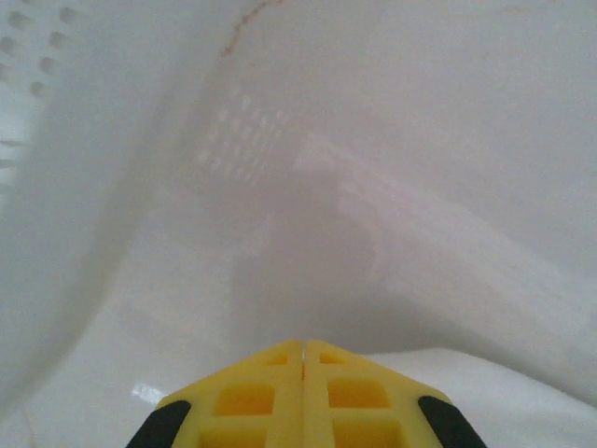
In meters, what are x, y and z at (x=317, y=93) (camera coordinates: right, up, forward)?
(0.007, 0.047, 0.134)

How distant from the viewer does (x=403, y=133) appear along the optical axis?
5.32 inches

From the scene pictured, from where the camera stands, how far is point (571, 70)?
0.133 meters

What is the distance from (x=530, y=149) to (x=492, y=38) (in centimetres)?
4.3

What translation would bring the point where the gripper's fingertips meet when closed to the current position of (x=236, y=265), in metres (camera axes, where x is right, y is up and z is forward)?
(-0.025, 0.019, 0.045)

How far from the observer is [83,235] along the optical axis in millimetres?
139

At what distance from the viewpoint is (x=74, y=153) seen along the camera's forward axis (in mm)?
136

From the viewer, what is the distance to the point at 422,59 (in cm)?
13.3

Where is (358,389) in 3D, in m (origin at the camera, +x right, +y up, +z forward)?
(0.012, -0.033, 0.072)

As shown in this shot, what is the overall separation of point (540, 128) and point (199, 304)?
5.66 inches

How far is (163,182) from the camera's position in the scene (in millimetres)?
137

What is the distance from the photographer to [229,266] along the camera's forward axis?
139mm

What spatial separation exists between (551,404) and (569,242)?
6.3cm

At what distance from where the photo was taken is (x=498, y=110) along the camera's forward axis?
134mm

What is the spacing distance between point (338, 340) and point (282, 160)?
0.072 m

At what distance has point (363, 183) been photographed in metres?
0.136

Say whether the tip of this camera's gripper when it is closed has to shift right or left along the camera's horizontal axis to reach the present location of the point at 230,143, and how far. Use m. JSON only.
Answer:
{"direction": "left", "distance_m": 0.027}

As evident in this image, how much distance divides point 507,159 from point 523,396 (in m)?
0.089

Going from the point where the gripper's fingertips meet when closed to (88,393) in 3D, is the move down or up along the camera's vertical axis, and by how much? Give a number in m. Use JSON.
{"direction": "down", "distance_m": 0.032}

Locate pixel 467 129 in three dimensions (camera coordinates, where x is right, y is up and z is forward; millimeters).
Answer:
(62, 35, 135)

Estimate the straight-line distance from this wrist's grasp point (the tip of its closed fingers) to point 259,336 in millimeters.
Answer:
51
